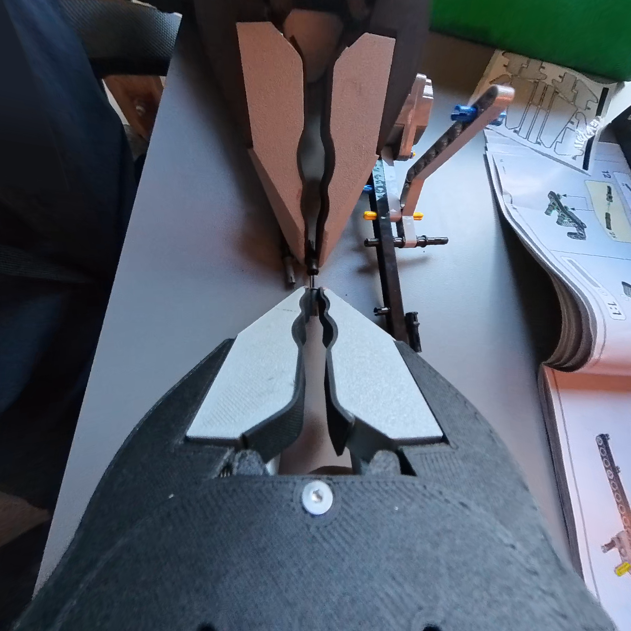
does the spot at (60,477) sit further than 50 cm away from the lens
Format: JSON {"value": false}
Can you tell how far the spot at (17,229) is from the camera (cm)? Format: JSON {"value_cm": 13.9}
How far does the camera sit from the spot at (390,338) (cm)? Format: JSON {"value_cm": 9.7}
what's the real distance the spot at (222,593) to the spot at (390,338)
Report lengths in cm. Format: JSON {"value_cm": 7.8}
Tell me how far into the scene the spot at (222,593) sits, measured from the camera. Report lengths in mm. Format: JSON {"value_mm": 39}
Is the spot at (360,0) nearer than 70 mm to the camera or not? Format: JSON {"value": false}
